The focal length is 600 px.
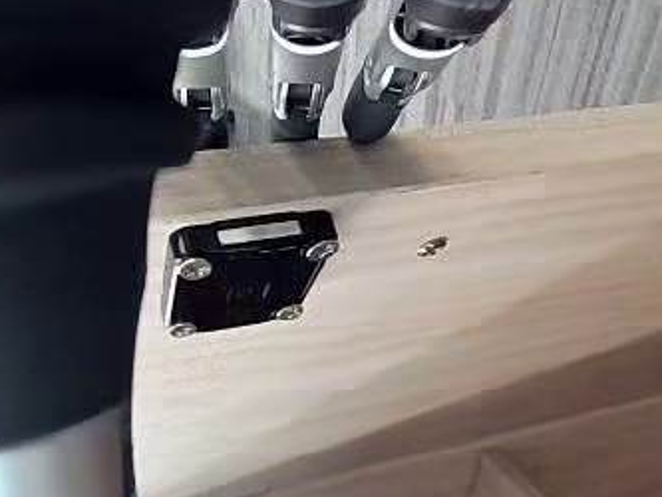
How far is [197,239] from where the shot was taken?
153 millimetres

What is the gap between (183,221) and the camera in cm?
15.0

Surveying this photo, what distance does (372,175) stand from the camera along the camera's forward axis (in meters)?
0.182

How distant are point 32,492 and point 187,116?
0.051m

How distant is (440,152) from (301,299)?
0.196 ft

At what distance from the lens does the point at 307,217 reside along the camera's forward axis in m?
0.171

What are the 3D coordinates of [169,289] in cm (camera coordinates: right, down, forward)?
(-4.1, 1.0, 14.8)

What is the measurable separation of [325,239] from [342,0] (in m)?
0.075

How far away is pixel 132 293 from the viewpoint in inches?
2.85

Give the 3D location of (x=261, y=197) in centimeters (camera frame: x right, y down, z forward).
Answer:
(-1.9, -1.4, 16.6)

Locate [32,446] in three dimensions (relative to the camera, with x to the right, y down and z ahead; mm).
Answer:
(-36, 24, 66)

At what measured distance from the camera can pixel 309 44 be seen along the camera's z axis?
14.9 cm

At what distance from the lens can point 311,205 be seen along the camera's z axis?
172 millimetres

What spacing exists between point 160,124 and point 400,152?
0.134m

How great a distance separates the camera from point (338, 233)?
0.579ft

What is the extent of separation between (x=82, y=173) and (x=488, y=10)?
9.6cm

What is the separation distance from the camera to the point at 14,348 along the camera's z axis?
0.062 meters

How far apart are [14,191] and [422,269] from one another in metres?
0.160
